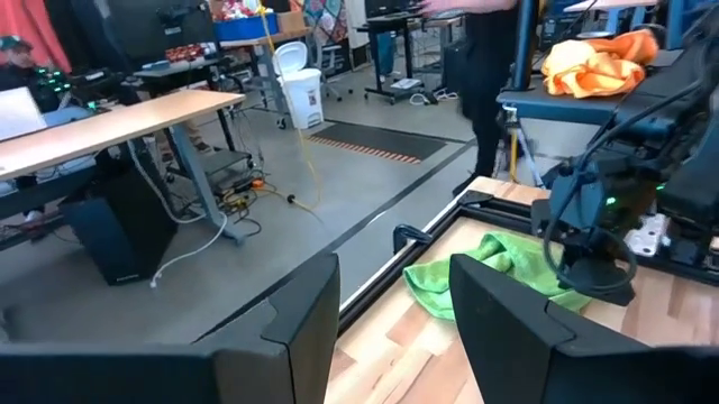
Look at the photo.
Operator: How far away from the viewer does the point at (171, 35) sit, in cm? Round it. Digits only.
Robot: 282
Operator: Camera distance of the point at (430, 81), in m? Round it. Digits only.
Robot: 5.03
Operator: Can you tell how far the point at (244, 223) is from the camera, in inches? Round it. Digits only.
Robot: 103
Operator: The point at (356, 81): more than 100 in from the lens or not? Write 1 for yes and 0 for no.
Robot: 1
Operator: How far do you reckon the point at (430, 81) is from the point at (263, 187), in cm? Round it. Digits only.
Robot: 306
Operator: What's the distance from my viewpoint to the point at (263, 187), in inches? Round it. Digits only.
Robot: 122
